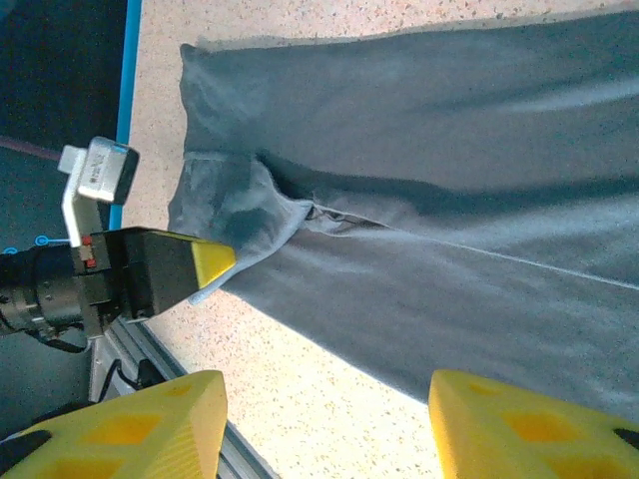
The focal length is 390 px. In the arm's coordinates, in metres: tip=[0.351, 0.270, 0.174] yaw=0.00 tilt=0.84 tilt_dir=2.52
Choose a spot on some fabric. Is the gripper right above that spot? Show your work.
Fabric: pixel (422, 197)
Spot straight below the gripper: (525, 303)
Gap right in the picture ~ -0.060 m
Gap up in the picture ~ 0.062 m
Picture right, in the arm's axes = (cos(yaw), sin(yaw)) = (cos(0.00), sin(0.00)) = (1.000, 0.000)
Picture up, in the arm's axes = (-sin(yaw), cos(yaw)) = (0.000, 1.000)
Move = gap right * picture right + gap up * picture up = -0.060 * (1.000, 0.000) + 0.062 * (0.000, 1.000) = (-0.060, 0.062) m
New position = tip + move = (0.351, 0.270) + (-0.060, 0.062) = (0.291, 0.332) m
Distance to move = sqrt((-0.060)**2 + 0.062**2) = 0.086 m
Lined up (within 0.02 m)? 0.086 >= 0.02, so no
